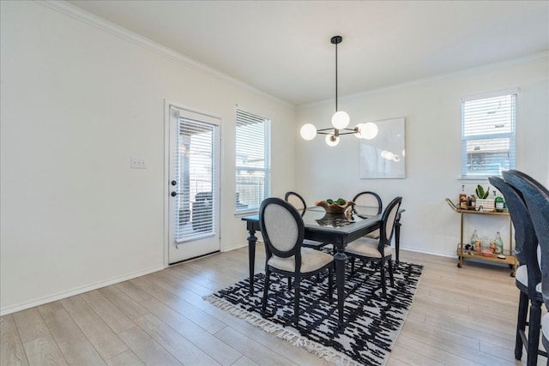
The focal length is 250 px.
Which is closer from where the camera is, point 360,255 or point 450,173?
point 360,255

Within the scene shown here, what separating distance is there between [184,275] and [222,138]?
201cm

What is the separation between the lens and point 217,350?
162cm

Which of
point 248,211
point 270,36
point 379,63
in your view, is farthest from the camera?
point 248,211

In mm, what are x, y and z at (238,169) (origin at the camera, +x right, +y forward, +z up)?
(-614, 4188, 231)

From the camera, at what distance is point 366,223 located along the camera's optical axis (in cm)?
219

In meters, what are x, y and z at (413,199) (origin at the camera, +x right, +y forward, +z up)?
(2.21, 3.94, -0.26)

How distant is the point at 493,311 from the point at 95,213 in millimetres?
3769

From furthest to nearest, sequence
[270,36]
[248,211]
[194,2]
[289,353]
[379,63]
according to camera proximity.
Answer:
[248,211], [379,63], [270,36], [194,2], [289,353]

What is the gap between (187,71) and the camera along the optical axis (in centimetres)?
335

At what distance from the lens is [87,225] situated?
2.47 meters

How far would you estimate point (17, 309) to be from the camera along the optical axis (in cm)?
206

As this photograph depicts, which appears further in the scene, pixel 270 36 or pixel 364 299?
pixel 270 36

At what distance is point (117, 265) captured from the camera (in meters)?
2.68

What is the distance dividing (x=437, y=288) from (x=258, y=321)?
6.24 ft

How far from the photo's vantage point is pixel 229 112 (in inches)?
156

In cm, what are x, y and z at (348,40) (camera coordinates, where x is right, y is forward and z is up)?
(85, 284, 163)

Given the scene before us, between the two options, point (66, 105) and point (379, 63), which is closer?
point (66, 105)

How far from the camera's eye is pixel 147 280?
2719mm

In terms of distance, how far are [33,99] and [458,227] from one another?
16.9 feet

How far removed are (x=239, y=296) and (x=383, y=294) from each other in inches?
53.0

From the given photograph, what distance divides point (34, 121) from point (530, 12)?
15.2 ft

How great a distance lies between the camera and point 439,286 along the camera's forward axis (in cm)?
260
